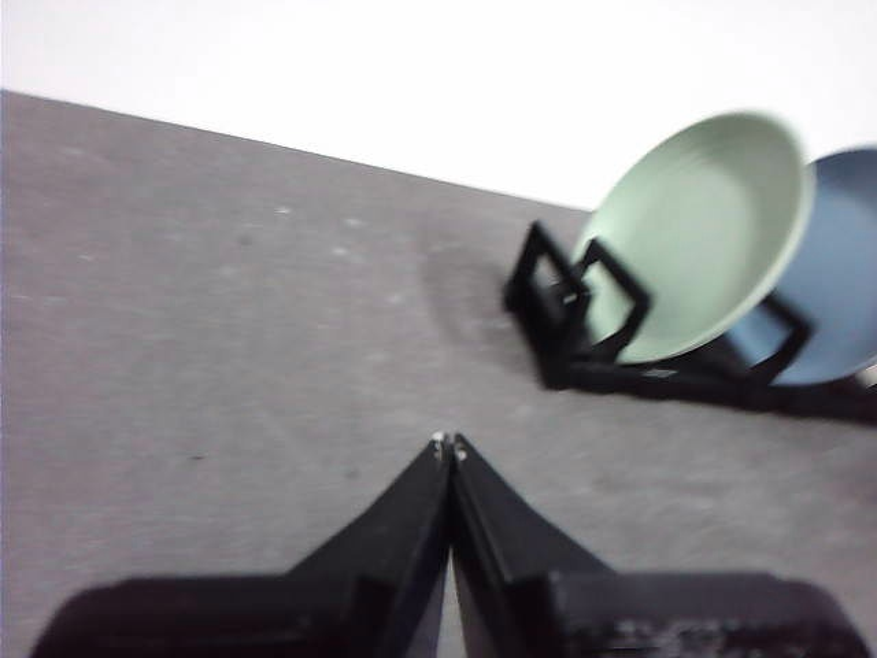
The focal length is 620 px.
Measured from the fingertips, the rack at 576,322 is 292 millimeters away.
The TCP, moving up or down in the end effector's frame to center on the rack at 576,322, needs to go 68 millimeters down.
